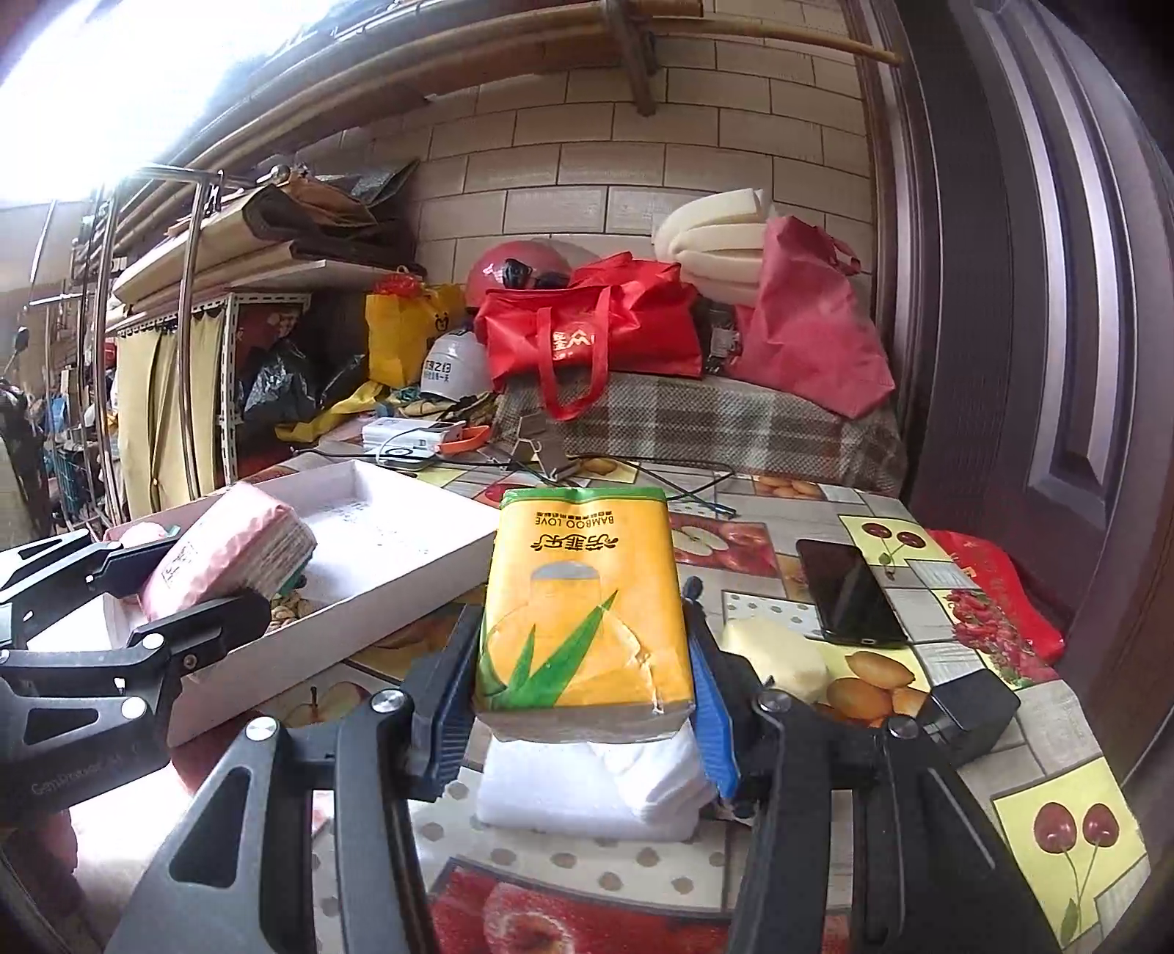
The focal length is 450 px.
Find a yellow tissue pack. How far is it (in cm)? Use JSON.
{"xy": [585, 650], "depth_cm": 9.7}
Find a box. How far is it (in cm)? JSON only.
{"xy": [401, 544], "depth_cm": 37.0}
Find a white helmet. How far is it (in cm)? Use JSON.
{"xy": [458, 362], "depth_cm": 91.2}
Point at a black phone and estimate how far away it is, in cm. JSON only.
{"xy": [853, 610], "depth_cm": 30.2}
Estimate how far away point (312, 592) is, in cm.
28.1
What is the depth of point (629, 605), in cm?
10.6
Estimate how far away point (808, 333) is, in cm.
62.3
